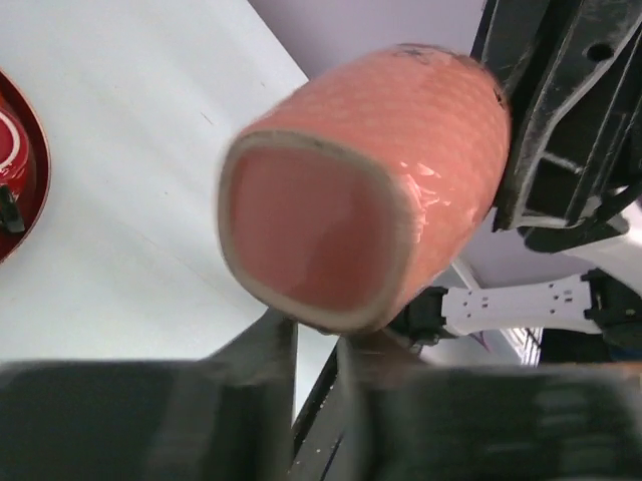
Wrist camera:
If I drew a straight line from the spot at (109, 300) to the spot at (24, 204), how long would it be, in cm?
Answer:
12.9
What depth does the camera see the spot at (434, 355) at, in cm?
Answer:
7.9
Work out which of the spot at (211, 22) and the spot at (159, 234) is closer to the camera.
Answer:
spot at (159, 234)
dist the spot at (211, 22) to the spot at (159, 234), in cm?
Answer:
36.1
